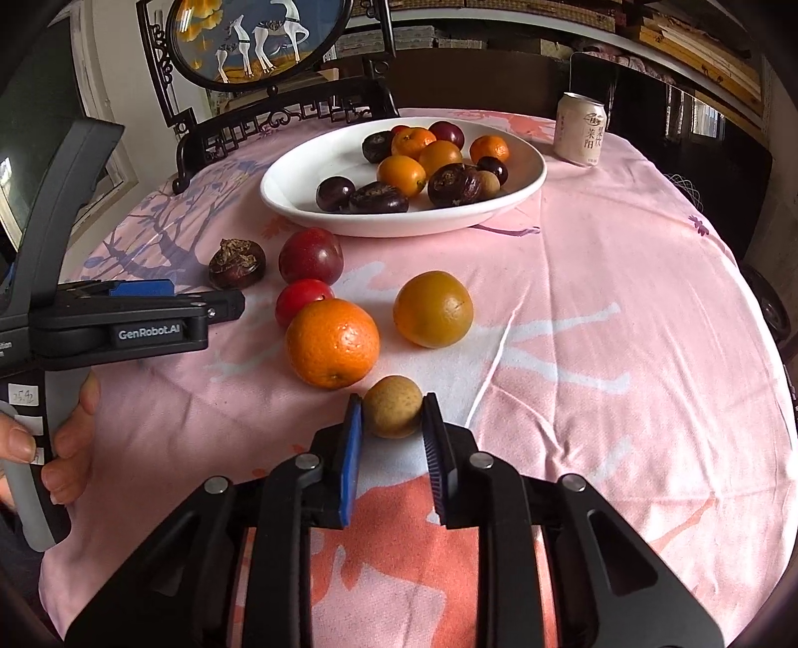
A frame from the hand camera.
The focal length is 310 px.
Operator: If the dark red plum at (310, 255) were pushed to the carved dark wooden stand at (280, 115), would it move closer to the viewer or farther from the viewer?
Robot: farther
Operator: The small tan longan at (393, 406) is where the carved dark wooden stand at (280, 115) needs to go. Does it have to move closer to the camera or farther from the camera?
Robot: closer
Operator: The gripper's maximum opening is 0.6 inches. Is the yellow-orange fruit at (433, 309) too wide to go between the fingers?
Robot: yes
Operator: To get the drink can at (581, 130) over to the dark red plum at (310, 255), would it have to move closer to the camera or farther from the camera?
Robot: closer
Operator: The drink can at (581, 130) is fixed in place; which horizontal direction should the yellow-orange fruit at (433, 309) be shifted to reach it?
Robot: right
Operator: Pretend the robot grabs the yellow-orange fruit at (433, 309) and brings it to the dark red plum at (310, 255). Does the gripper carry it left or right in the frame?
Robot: left
